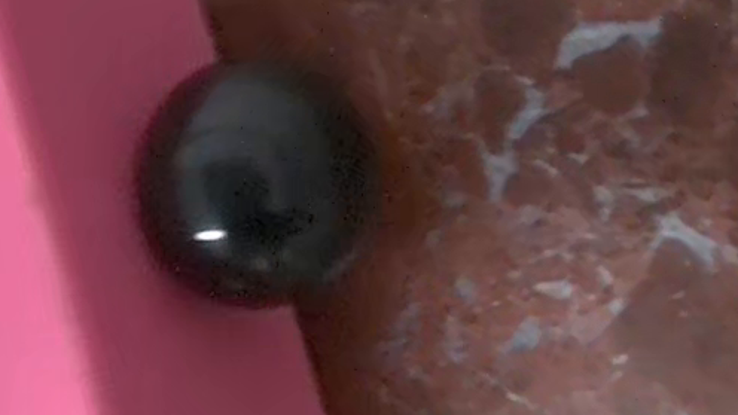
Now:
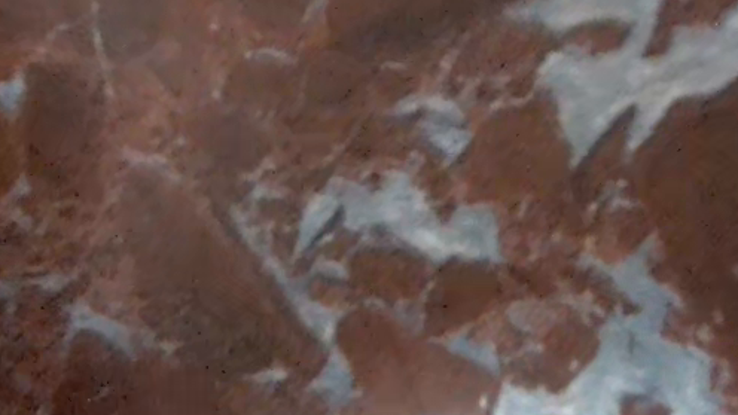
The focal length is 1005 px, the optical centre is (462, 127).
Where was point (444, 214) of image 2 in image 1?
out of view
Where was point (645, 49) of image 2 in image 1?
out of view
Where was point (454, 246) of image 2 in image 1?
out of view
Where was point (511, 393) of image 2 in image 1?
out of view
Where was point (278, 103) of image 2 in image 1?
out of view
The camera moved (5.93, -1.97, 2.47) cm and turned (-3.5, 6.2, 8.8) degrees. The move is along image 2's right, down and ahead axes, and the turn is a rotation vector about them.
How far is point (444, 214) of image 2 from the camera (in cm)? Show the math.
Match in image 1: out of view, so can't triangulate
Estimated depth ~ 10.7 cm
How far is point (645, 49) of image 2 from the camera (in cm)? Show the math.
Match in image 1: out of view, so can't triangulate
Estimated depth ~ 10.1 cm
